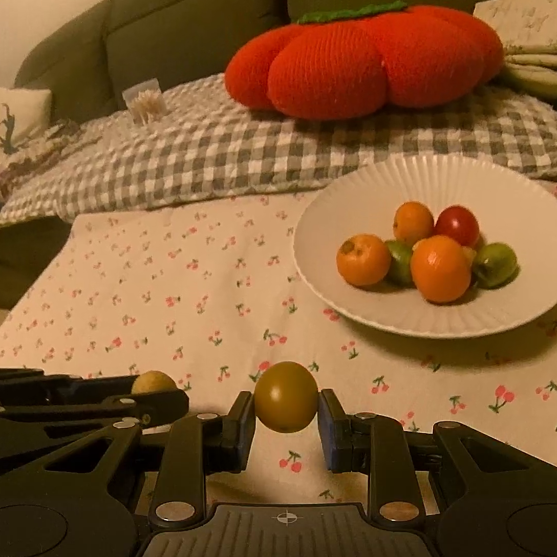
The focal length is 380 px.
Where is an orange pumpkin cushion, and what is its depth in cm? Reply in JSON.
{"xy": [416, 56], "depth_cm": 30.0}
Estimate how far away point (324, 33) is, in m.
0.333
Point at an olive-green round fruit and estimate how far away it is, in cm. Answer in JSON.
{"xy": [286, 391], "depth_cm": 13.4}
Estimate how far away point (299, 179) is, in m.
0.386
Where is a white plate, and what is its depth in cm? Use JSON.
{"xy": [516, 213], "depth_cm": 26.0}
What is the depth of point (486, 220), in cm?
27.9
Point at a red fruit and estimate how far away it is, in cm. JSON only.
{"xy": [456, 222], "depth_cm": 25.6}
